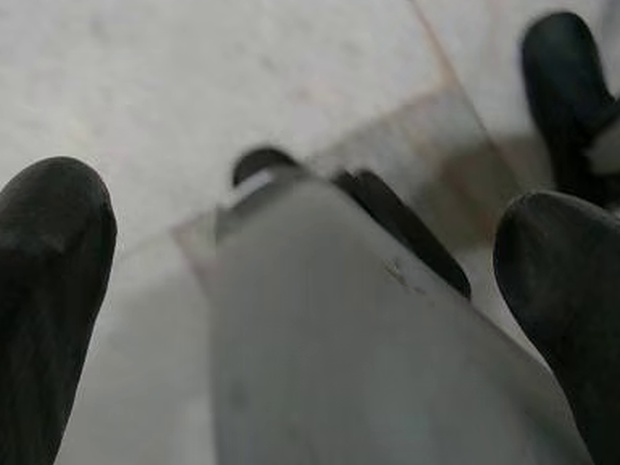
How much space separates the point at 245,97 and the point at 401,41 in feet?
0.496

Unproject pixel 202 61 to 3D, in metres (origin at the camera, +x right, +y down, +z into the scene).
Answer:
(-0.099, -0.156, 0.585)

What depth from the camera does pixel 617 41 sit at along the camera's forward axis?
0.602 m

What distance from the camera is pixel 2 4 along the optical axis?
1.869ft

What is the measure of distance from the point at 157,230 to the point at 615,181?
0.406 metres

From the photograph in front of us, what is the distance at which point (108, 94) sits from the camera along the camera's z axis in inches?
23.08

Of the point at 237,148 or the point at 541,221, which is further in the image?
the point at 237,148

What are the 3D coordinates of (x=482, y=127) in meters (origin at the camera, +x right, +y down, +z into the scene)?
(0.158, -0.097, 0.610)

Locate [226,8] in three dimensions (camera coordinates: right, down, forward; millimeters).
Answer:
(-76, -203, 578)

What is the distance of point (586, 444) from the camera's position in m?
0.089

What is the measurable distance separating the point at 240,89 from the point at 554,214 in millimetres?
520

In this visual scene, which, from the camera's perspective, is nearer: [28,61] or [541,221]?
[541,221]

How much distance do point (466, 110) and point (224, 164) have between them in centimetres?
22.8

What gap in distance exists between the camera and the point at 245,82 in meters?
0.590

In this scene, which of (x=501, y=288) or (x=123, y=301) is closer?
(x=501, y=288)

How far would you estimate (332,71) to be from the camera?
0.593 m

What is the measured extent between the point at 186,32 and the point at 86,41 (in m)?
0.092

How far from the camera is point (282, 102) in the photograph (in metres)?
0.595

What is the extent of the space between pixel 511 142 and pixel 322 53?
0.192 meters

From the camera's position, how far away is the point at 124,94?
58.7 cm

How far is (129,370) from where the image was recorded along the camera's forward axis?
0.632 metres
